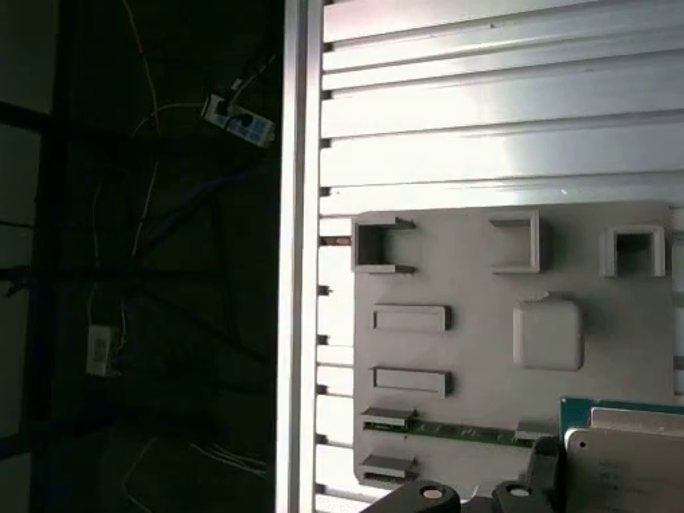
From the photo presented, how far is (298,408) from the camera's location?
1.263ft

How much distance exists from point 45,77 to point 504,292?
1.716 m

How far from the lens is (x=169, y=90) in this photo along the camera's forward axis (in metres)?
1.460

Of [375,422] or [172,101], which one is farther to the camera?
[172,101]

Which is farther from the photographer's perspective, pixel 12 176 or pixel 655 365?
pixel 12 176

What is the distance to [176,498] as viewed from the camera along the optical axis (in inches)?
55.72

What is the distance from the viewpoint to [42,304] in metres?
1.601

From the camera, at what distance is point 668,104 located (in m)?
0.313

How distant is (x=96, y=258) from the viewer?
1536mm

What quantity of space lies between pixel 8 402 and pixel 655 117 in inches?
70.95

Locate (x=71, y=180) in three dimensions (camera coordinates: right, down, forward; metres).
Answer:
(-0.783, -0.221, 1.582)

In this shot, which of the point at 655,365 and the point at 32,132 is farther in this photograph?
the point at 32,132

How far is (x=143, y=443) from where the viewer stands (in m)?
1.456

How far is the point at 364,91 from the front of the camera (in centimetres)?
38.7

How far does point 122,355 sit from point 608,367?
1.408m

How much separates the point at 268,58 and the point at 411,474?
121.5 centimetres

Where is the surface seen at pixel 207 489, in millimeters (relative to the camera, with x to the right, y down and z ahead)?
(-345, 600, 1379)

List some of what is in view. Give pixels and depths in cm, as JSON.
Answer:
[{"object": "floor", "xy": [145, 463], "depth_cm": 145.4}]
